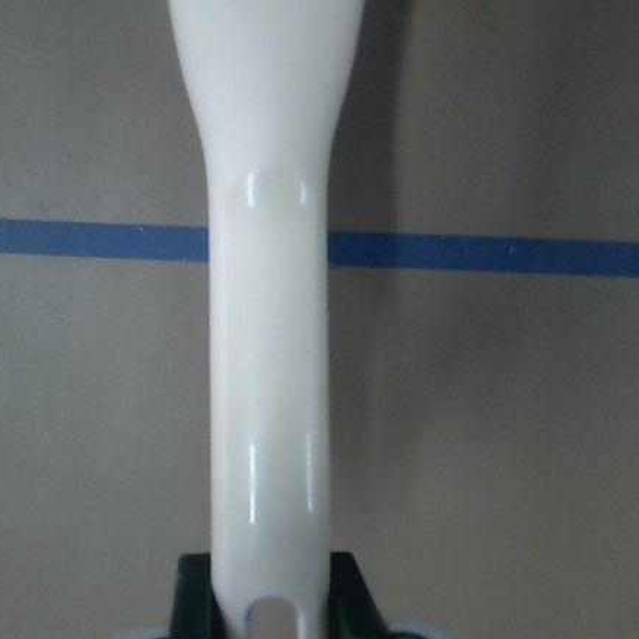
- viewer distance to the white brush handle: 11.3 cm
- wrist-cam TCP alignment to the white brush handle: left: 0.4 cm; up: 11.1 cm
